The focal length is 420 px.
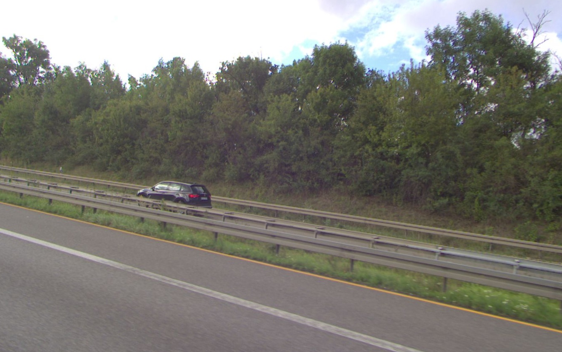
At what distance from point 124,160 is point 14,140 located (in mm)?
17891

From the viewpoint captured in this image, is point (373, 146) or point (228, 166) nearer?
point (373, 146)

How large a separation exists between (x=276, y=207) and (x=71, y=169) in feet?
79.8

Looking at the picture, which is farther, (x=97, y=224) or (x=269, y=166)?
(x=269, y=166)

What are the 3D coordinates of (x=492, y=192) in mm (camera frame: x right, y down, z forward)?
(11440, 872, 23088)

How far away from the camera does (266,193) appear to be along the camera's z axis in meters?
29.2

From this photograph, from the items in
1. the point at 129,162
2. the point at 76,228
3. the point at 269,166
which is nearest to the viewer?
the point at 76,228

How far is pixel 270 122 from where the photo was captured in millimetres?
31054

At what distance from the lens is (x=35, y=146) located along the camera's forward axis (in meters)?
44.0

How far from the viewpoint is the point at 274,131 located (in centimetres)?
3025

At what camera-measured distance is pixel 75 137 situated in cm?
4299

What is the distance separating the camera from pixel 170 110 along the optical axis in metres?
35.9

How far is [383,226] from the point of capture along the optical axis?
24052 millimetres

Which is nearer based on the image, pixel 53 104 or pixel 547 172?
pixel 547 172

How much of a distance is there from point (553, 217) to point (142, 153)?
98.7 ft

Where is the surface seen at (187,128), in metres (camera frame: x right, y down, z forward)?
(-7.86, -3.85, 34.72)

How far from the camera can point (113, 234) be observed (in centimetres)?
1117

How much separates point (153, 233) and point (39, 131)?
39039 millimetres

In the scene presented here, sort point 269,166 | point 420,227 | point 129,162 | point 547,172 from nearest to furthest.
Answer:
point 420,227
point 547,172
point 269,166
point 129,162

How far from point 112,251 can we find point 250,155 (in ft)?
76.4

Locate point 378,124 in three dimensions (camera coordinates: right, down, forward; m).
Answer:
(6.48, -3.27, 28.44)

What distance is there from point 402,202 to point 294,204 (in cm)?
679

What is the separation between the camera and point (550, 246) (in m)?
19.0
